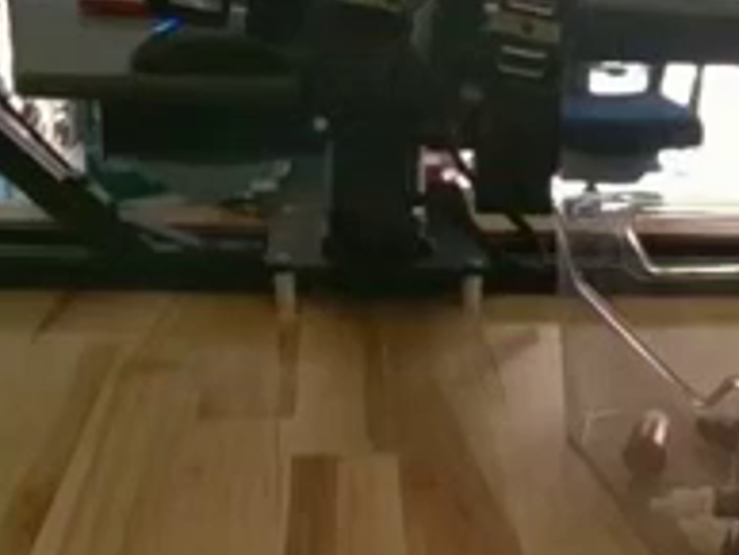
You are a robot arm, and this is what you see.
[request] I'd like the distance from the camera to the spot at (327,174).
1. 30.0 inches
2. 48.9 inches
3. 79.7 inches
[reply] 1
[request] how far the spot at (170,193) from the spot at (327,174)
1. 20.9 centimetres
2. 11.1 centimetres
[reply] 2
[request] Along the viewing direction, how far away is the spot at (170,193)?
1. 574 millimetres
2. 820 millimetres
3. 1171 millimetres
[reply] 2
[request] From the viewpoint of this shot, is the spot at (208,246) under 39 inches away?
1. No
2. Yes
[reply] 2
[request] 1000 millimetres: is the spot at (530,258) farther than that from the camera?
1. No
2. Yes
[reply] 1
